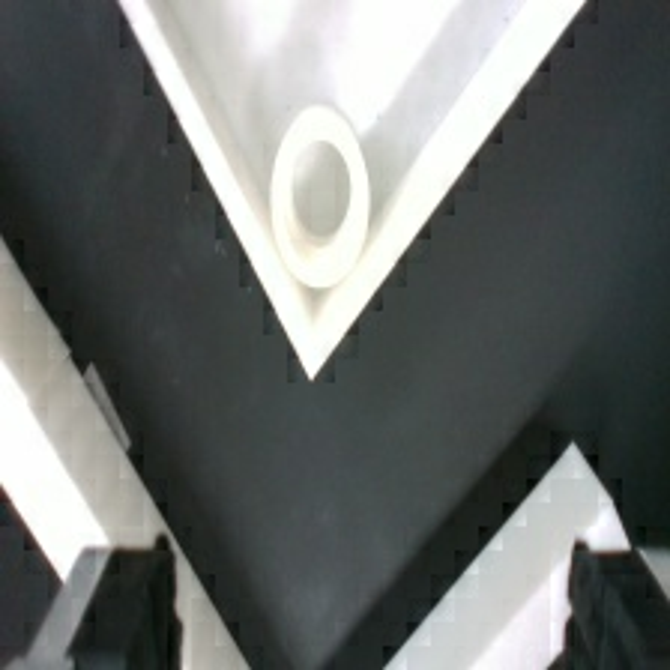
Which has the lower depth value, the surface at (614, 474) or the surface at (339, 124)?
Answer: the surface at (339, 124)
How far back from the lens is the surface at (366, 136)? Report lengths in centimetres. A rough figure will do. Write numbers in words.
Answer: eighteen centimetres
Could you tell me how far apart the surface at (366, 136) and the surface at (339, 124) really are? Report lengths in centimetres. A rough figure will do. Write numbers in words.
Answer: three centimetres
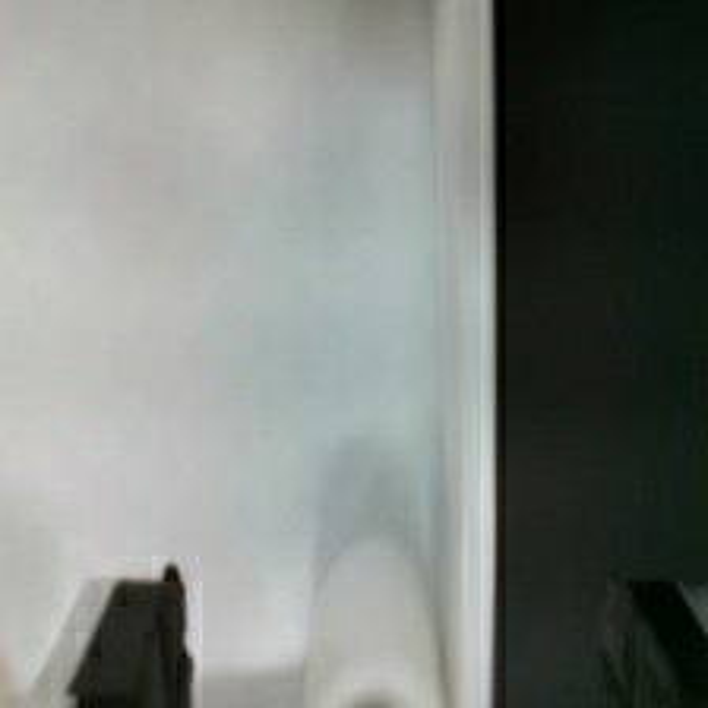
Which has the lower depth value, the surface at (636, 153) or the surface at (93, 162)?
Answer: the surface at (93, 162)
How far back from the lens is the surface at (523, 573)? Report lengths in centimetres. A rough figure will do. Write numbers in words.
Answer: nineteen centimetres
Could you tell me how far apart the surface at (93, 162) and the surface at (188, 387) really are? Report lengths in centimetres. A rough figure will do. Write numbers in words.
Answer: four centimetres
